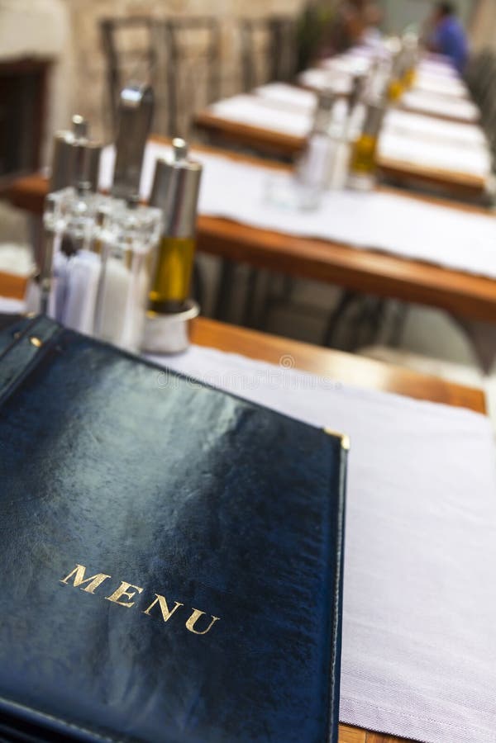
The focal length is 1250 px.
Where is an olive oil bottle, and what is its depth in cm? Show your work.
Location: (175, 229)
Edge pixels: (167, 313), (180, 139)
Span in pixels = √((180 - 167)² + (313 - 139)²) = 174 px
True span ≈ 19.9 cm
Distance = focal length × true span / span in pixels = 1250 × 19.9 / 174 = 143.0 cm
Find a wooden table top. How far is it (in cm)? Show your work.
Location: (297, 144)
Edge pixels: (195, 122), (485, 189)
Span in pixels = √((485 - 195)² + (189 - 122)²) = 298 px
True span ≈ 62.1 cm
Distance = focal length × true span / span in pixels = 1250 × 62.1 / 298 = 260.5 cm
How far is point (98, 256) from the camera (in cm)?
135.2
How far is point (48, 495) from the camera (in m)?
1.13
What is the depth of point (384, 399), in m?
1.48
